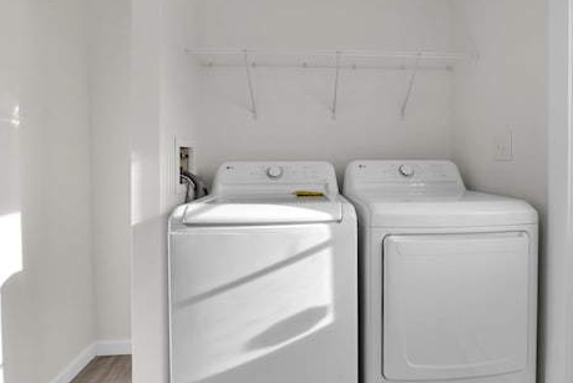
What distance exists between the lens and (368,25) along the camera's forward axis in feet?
6.70

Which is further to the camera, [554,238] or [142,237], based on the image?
[142,237]

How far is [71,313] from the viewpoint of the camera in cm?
206

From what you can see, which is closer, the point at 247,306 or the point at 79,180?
the point at 247,306

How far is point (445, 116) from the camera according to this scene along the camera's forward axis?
209 centimetres

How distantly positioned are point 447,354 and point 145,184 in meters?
1.29

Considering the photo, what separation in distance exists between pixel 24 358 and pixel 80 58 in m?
1.43

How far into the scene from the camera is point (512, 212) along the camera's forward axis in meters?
1.30

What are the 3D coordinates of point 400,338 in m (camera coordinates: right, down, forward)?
(0.42, 0.53, 1.35)

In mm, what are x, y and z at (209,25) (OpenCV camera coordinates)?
(-426, -938, 2073)

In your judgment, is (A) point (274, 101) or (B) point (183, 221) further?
(A) point (274, 101)

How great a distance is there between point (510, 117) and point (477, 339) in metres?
0.93

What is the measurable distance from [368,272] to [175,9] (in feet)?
4.43

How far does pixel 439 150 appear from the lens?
2110mm

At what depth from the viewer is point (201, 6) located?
81.3 inches

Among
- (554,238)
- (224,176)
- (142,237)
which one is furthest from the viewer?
(224,176)

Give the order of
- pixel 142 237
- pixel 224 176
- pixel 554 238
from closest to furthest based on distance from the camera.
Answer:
1. pixel 554 238
2. pixel 142 237
3. pixel 224 176

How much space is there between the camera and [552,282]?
129 cm

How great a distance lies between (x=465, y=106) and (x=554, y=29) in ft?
2.41

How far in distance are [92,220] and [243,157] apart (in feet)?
2.93

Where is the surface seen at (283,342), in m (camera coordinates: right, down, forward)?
(0.00, 0.54, 1.40)

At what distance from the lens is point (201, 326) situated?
1.41 meters

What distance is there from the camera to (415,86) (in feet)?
6.78
